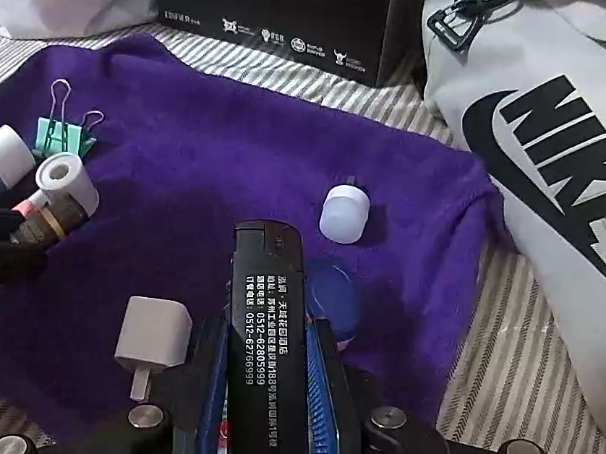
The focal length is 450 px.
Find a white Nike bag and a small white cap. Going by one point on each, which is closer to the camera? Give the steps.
White Nike bag: pixel (602, 106), depth ≈ 14.6 cm
Small white cap: pixel (344, 207), depth ≈ 21.6 cm
Depths: 14.6 < 21.6
Answer: white Nike bag
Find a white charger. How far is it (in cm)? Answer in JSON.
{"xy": [155, 328], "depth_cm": 17.4}
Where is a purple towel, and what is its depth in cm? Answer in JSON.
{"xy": [191, 155], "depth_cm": 26.7}
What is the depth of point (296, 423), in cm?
10.6
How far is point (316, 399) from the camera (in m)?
0.095
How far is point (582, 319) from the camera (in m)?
0.163
